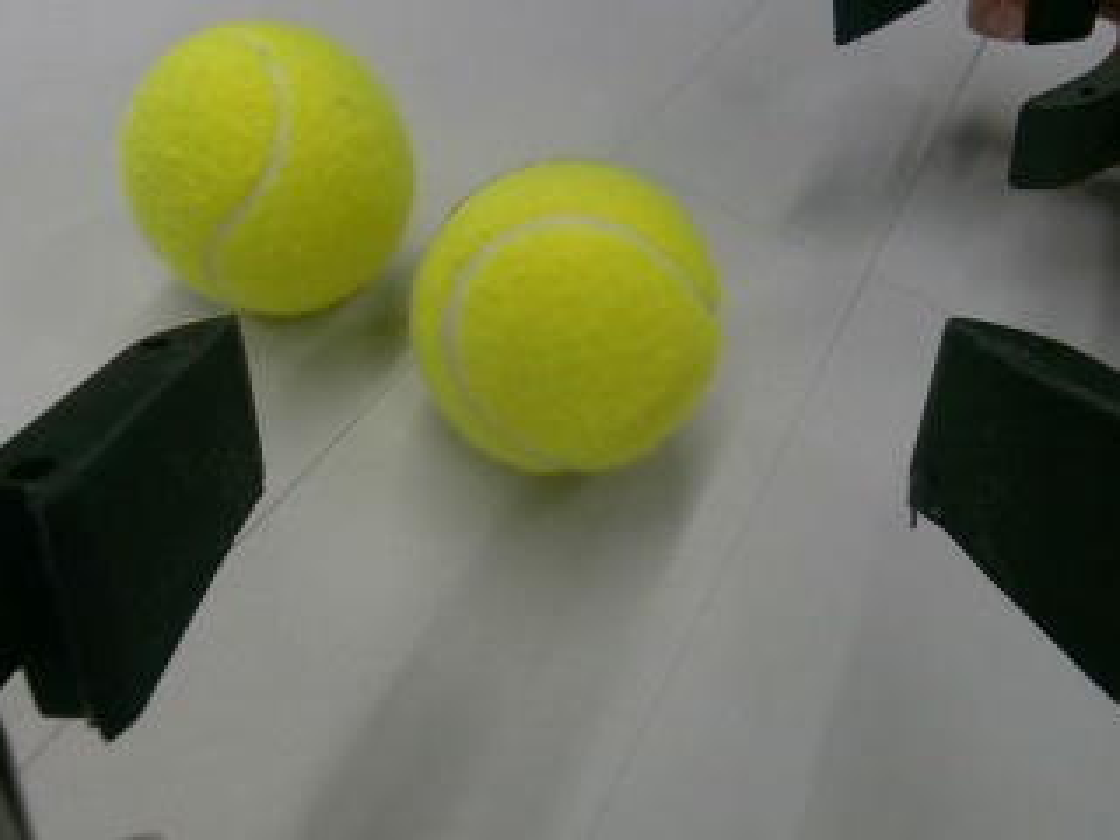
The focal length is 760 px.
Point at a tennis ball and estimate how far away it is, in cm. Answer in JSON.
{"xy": [267, 166], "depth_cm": 15.3}
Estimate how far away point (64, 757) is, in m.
0.134
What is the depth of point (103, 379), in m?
0.079
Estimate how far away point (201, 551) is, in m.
0.084
